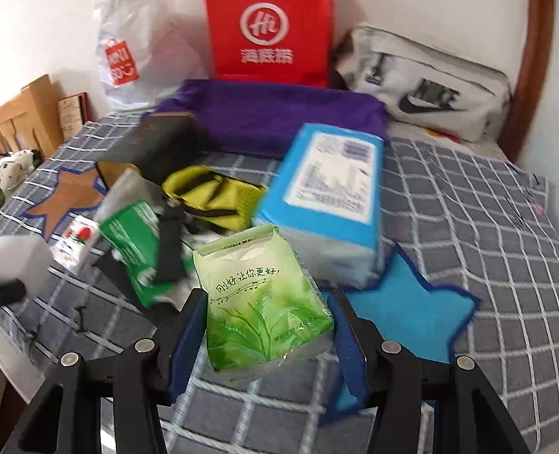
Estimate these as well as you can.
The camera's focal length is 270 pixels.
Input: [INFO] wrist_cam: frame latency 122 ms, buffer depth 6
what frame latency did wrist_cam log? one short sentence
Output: The logged frame latency was 122 ms.
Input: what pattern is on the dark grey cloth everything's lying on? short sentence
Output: It has rows of short white dashes, with large star shapes in places.
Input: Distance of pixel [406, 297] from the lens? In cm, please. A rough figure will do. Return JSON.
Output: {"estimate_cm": 20}
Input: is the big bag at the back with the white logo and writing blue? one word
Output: No
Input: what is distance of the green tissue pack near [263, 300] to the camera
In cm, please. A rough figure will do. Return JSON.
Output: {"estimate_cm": 11}
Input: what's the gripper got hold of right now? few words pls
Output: A green and white packet
